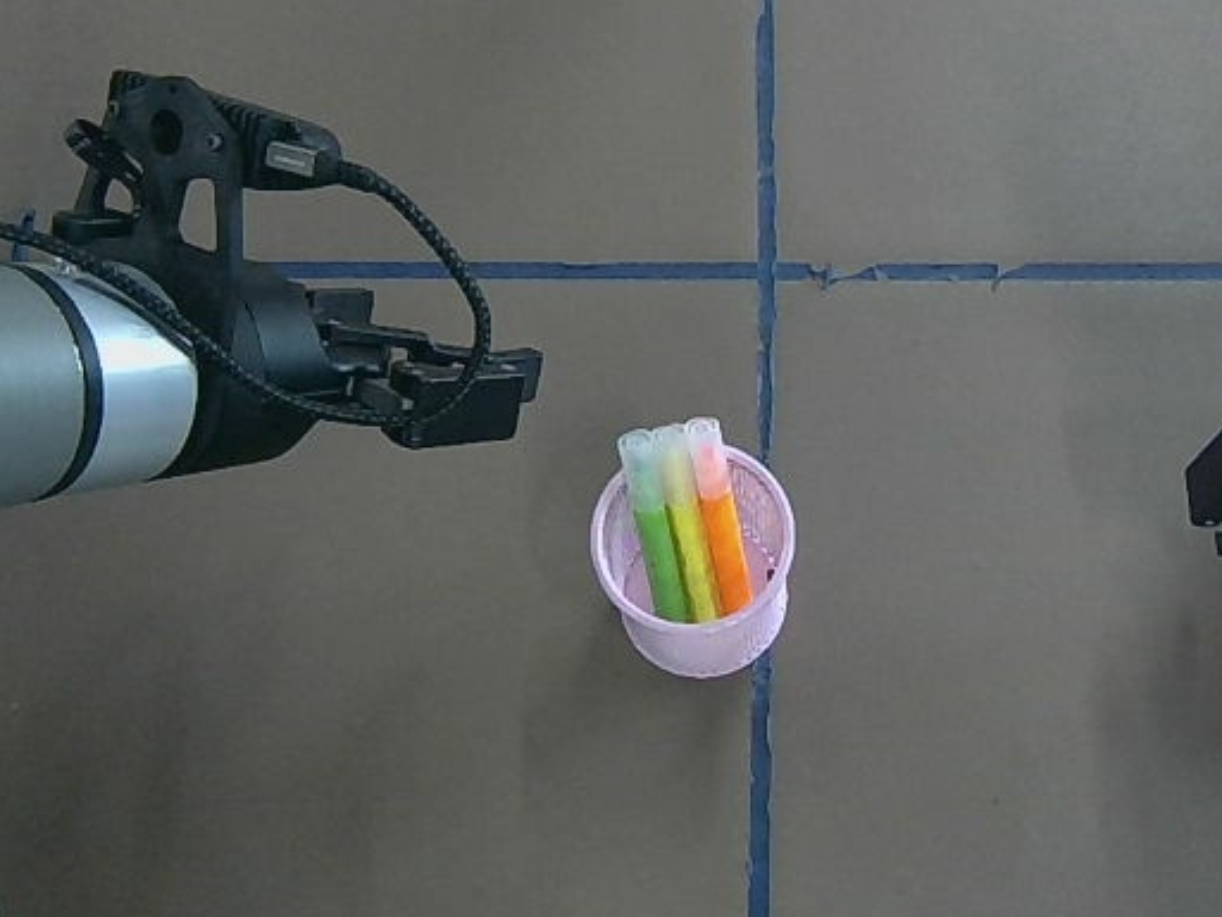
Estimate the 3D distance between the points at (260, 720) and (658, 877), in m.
0.209
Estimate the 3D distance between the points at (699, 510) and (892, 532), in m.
0.128
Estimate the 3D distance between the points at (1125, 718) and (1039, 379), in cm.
18.4
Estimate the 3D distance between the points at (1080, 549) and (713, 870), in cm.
24.3
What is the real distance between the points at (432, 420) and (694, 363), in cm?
28.6
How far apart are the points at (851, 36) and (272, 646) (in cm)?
45.9
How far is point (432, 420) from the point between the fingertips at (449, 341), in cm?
11.7
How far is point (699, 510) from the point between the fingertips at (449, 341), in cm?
13.6
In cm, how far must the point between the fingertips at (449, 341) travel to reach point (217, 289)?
17.3
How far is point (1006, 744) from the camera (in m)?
0.806
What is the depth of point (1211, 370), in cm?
88.4
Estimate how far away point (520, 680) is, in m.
0.818
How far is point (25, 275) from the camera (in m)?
0.508
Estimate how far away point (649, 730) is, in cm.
81.2
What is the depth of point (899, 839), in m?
0.793
